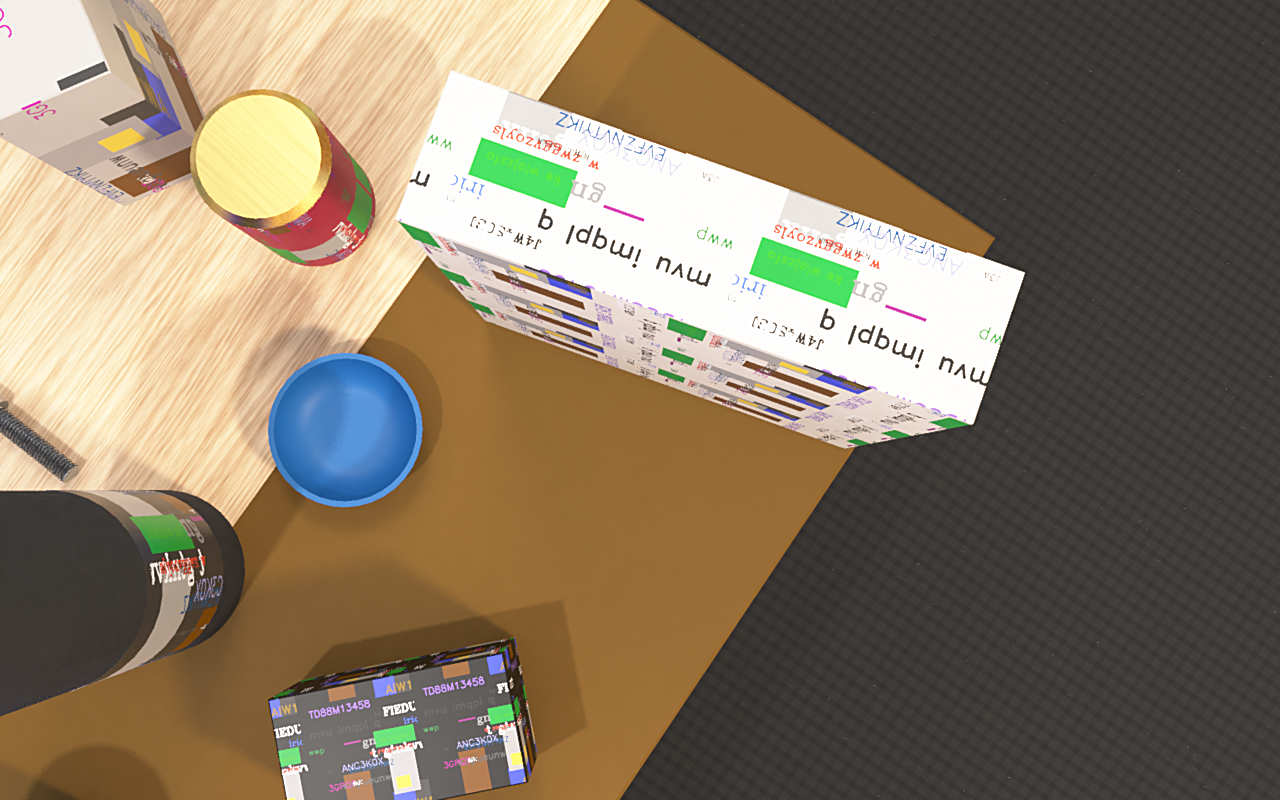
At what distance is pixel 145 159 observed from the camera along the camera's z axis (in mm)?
724

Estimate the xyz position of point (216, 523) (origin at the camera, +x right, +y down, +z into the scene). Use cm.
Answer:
(-22.2, 6.5, 74.4)

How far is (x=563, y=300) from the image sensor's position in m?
0.55

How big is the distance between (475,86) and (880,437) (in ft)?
0.85

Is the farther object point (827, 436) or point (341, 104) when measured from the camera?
point (341, 104)

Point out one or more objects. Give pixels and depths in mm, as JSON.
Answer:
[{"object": "bolt", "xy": [35, 445], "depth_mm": 756}, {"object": "can", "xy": [282, 178], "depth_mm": 656}]

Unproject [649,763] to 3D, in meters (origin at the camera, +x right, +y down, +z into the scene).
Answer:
(0.009, 0.360, 1.403)

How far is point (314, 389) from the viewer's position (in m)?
0.76

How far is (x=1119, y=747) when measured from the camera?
1407mm

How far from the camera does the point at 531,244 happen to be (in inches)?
18.98

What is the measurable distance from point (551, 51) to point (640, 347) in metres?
0.24

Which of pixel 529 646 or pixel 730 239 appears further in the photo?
pixel 529 646

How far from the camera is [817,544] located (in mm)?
1418

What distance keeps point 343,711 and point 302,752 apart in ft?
0.09

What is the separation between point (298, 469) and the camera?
0.76m

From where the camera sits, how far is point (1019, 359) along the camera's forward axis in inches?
56.31

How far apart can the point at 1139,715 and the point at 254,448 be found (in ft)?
3.26

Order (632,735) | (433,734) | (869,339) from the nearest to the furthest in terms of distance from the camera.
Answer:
(869,339) → (433,734) → (632,735)
